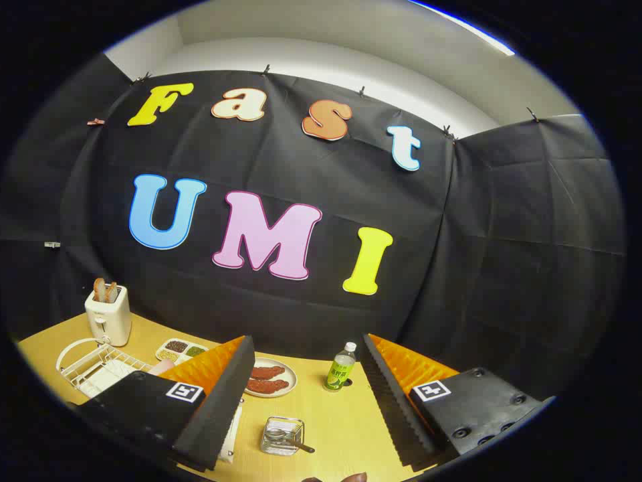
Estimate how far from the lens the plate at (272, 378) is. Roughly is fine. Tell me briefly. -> The camera is separated from the plate at (272, 378) by 52 centimetres.
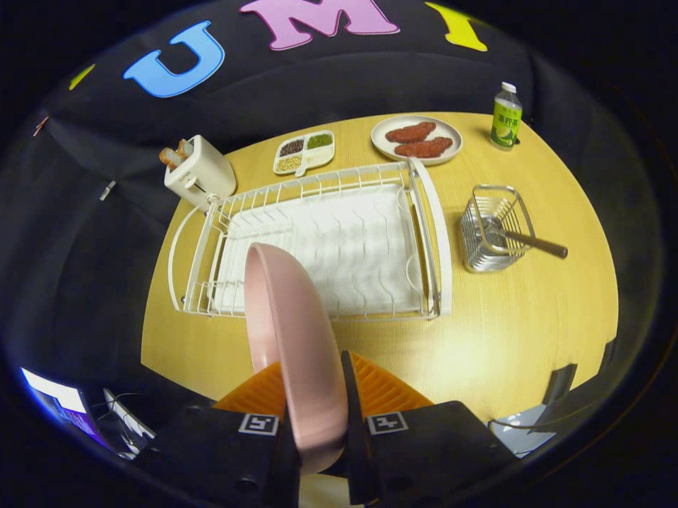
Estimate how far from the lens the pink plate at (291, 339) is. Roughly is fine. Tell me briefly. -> The camera is separated from the pink plate at (291, 339) by 9 centimetres.
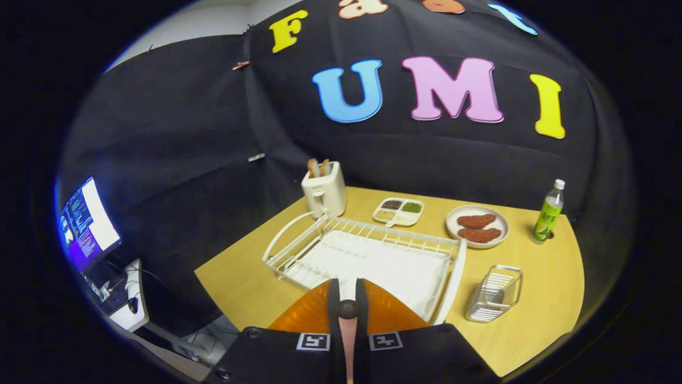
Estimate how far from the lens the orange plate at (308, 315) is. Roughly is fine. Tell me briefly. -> The camera is separated from the orange plate at (308, 315) by 9 centimetres.
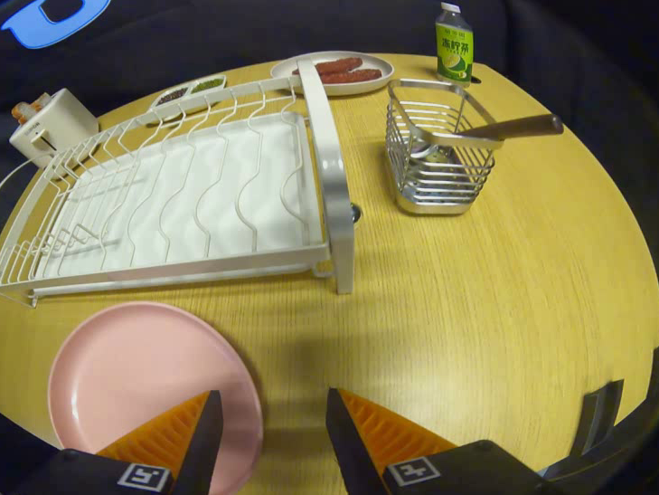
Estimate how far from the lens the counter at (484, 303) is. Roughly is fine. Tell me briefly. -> The camera is separated from the counter at (484, 303) by 21 centimetres.
